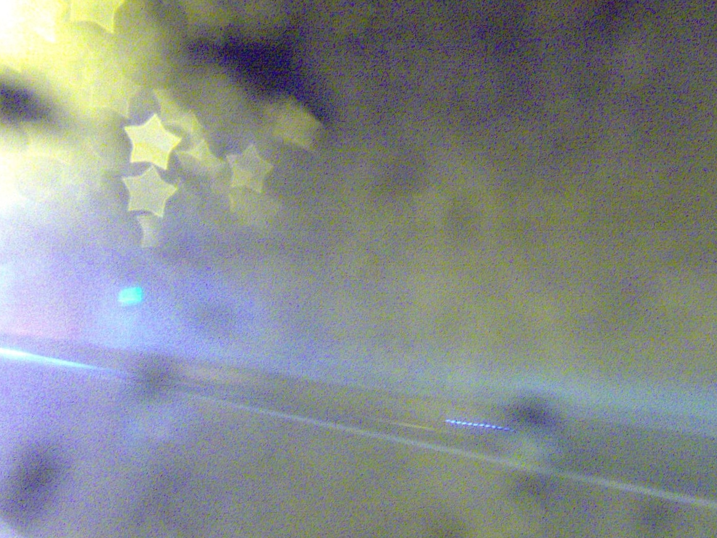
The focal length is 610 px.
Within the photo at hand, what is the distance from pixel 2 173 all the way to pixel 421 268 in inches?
576

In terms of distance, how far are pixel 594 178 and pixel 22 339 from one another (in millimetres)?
19654

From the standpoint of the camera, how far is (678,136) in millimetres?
5750

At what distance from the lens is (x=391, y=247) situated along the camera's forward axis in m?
8.85

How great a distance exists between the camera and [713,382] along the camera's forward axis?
17.8 ft

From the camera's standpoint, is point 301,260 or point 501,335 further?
point 301,260

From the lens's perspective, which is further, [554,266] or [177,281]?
[177,281]

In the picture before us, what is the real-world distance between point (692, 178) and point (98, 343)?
49.8 ft

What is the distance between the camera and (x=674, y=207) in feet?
19.1

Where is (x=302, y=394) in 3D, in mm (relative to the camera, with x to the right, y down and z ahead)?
(-895, 2008, 10253)

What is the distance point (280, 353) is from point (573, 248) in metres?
5.67

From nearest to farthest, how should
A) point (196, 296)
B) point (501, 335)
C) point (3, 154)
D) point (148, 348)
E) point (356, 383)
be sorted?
point (501, 335)
point (356, 383)
point (196, 296)
point (148, 348)
point (3, 154)

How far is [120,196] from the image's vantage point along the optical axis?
15.3m

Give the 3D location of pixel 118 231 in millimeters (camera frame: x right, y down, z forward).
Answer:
(-5862, -894, 16036)

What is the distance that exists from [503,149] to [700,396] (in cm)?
350

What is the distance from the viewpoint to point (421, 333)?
27.5 ft

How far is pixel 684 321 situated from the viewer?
571 cm

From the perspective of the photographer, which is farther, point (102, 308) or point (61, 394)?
point (102, 308)

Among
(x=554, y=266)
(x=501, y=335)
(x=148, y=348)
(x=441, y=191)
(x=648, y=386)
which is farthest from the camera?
(x=148, y=348)

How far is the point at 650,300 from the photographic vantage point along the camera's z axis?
19.7ft

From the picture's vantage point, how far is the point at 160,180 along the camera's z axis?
44.8ft

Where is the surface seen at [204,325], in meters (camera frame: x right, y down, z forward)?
(-3.06, 1.12, 12.76)

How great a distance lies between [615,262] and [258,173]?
21.8 ft
